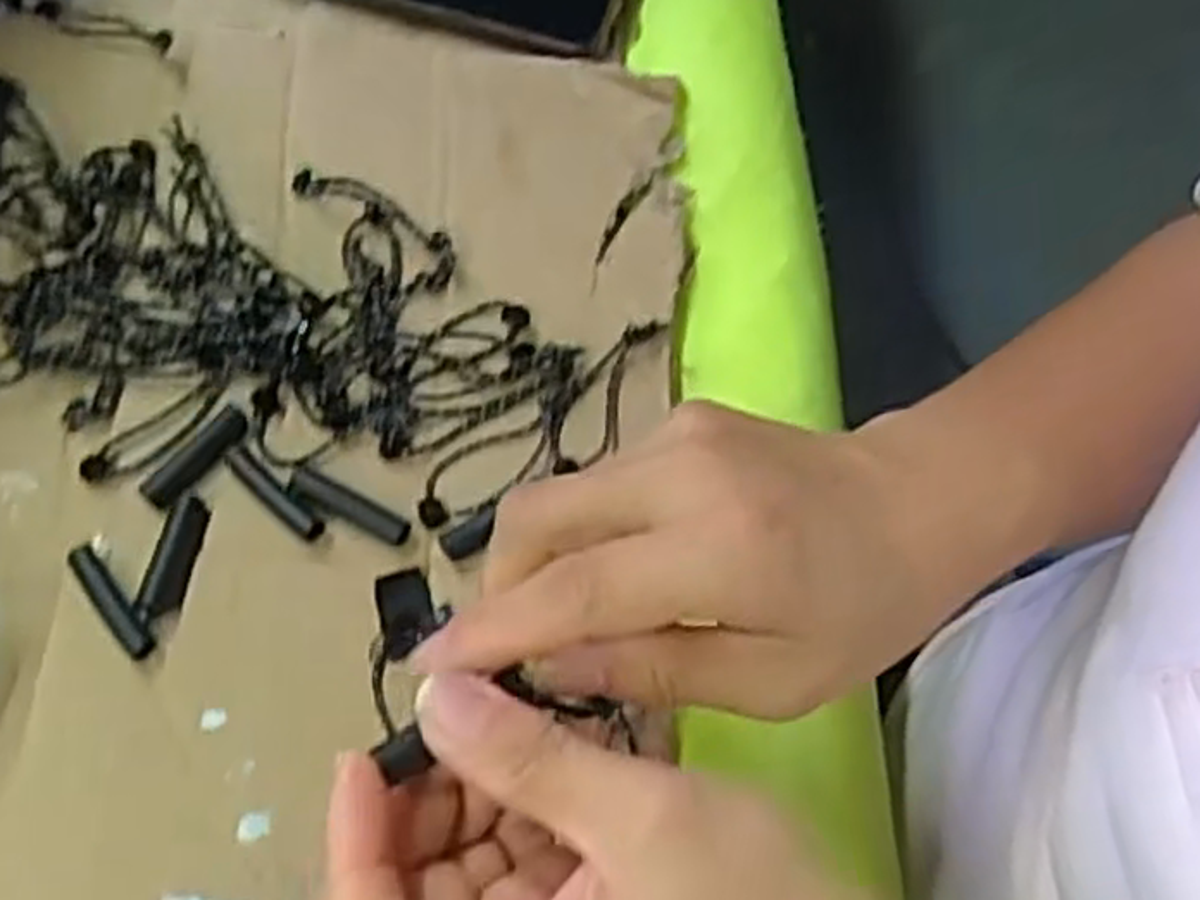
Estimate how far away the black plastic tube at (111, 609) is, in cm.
34.5
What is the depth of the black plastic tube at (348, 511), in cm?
36.4
